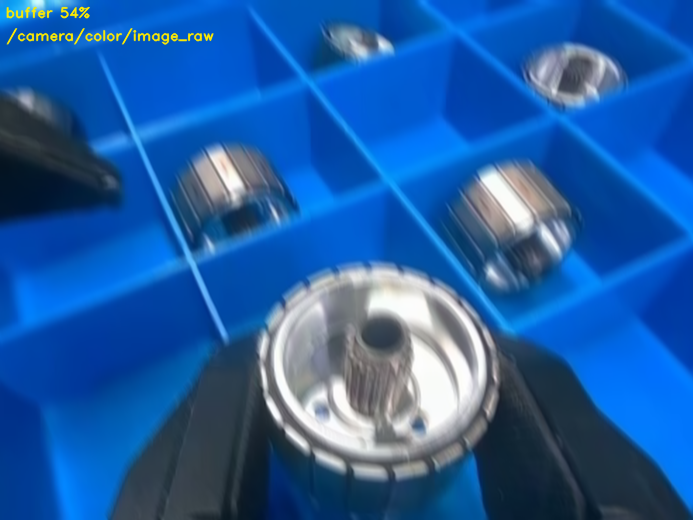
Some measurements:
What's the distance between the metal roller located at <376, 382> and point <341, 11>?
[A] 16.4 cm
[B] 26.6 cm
[A]
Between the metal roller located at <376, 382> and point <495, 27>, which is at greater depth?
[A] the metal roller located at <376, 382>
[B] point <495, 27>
[B]
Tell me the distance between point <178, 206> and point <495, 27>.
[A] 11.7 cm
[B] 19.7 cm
[A]
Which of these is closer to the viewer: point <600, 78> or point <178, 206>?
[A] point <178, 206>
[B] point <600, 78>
[A]
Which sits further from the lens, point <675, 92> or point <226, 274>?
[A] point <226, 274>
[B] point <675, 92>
[B]
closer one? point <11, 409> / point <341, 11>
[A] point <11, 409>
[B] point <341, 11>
[A]
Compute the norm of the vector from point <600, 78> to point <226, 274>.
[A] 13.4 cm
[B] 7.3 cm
[A]
